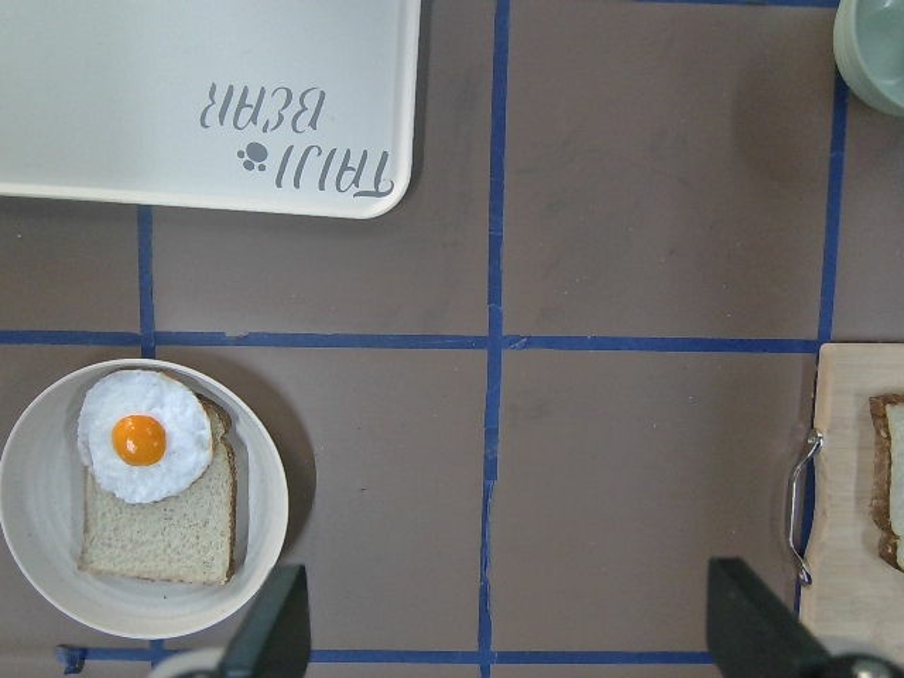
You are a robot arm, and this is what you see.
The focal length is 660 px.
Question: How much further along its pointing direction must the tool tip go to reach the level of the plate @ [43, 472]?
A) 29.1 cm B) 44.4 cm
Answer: A) 29.1 cm

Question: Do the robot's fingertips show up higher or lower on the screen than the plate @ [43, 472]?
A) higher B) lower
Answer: B) lower

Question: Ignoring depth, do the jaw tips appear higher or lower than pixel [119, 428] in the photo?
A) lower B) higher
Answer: A) lower

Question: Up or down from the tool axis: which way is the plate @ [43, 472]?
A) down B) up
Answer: A) down

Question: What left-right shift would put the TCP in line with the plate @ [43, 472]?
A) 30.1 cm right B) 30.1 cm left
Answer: B) 30.1 cm left

